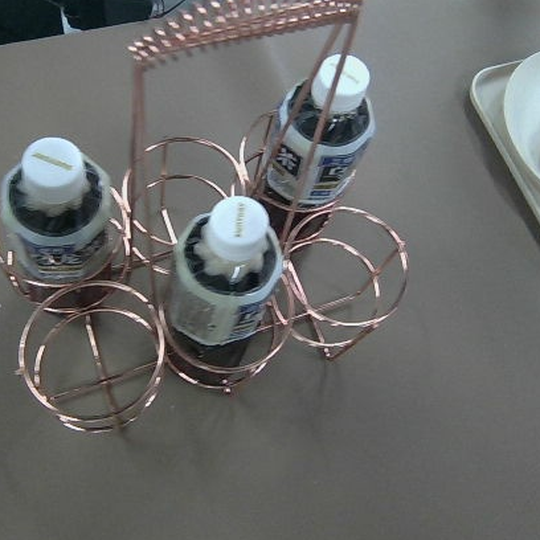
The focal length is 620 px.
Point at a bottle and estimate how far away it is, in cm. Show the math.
Pixel: (57, 195)
Opposite edges: (0, 209), (108, 212)
Size in the image = √((108 − 0)² + (212 − 209)²) = 108 px
Actual size ≈ 5.8 cm
Depth = focal length × actual size / size in the image = 620 × 5.8 / 108 = 33.3 cm
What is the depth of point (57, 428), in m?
0.462
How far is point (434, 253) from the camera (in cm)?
56.0
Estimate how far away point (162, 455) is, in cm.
46.2
